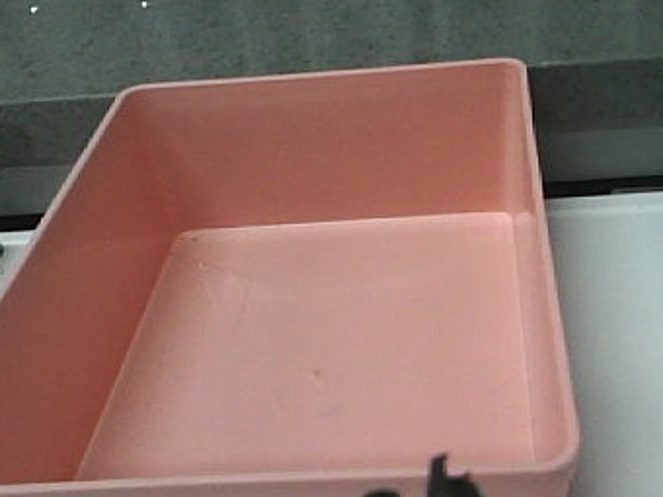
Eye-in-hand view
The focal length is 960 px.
In three-dimensional space, how far apart are the spot at [527, 482] and the spot at [227, 414] (cm)? Return JSON.

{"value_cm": 21.6}

Kindly provide the distance between the spot at [151, 115] and the spot at [80, 221]. Use cm. Return JSON.

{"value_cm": 11.1}

Say the depth of the spot at [527, 482]. Use cm. Return JSON.

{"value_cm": 30.5}

I want to know how far the spot at [151, 115] is from the camera. Use cm. Return JSON.

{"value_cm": 58.9}

The spot at [61, 427] and the spot at [474, 201]: how much farther off is the second one (cm)? Return JSON.

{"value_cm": 14.4}

At what distance from the camera does the spot at [98, 262] appear (cm)? Return JSON.

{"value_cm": 51.6}

What distance is there between the spot at [61, 427] and the spot at [98, 262] (cm)? Return JSON.

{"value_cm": 9.6}

